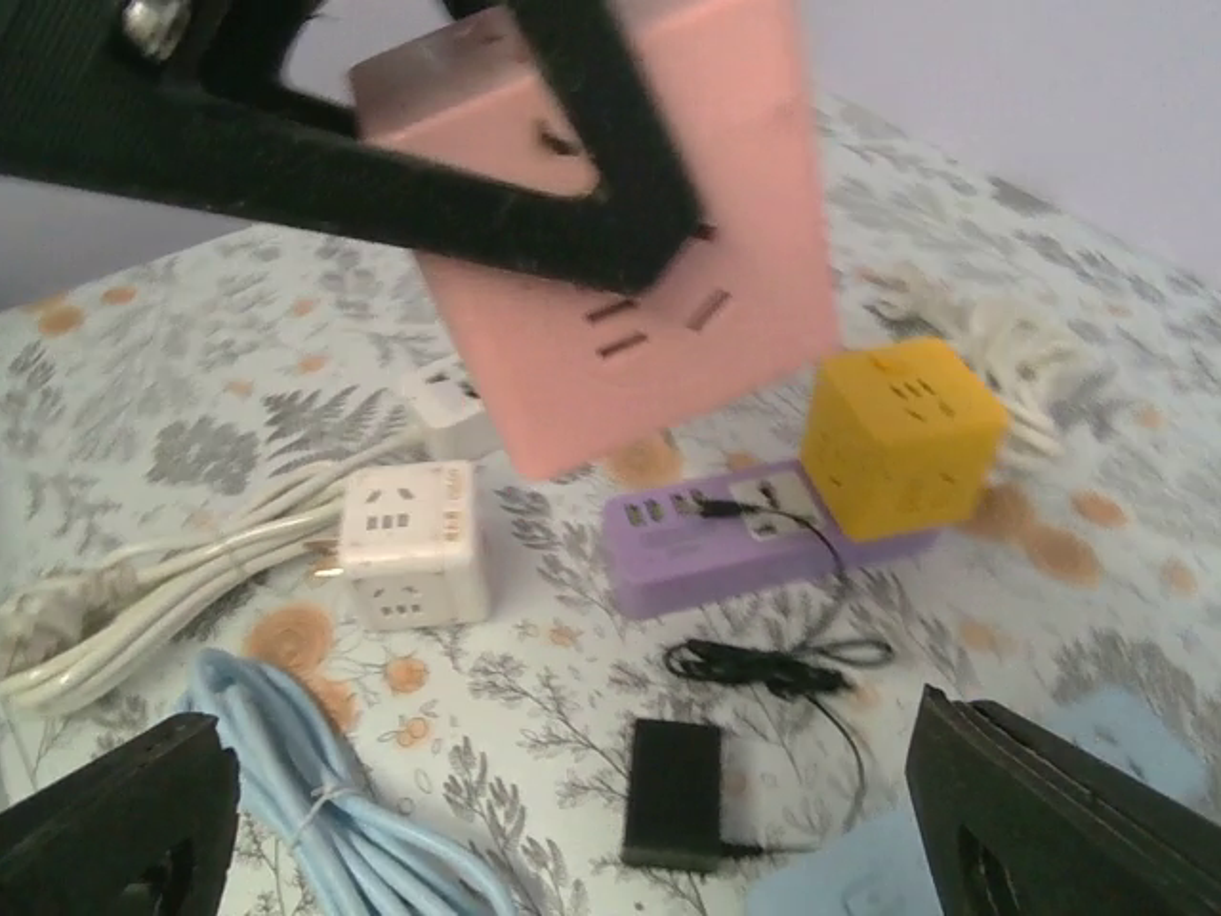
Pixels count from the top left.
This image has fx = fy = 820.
In a 1x2 grid whose cells are indexed by increasing x, which cell contains the light blue power strip, column 1 or column 0?
Column 1.
Using a camera frame where z increases straight out from the lens, is the z value of the light blue power strip larger than that of the pink cube socket?
Yes.
In a horizontally flipped copy of this photo, is the pink cube socket to the right or left of the light blue power strip?
Right.
In a copy of this image mirrored top-to-bottom, is the pink cube socket to the left or right of the yellow plastic socket cube at x=907, y=415?
Left.
If an ultrasonic sensor beside the lens pinged both, which echo would return first: the light blue power strip or the pink cube socket?
The pink cube socket.
If you spun the picture half a turn, which of the yellow plastic socket cube at x=907, y=415 or the light blue power strip would sit lower in the frame?
The yellow plastic socket cube.
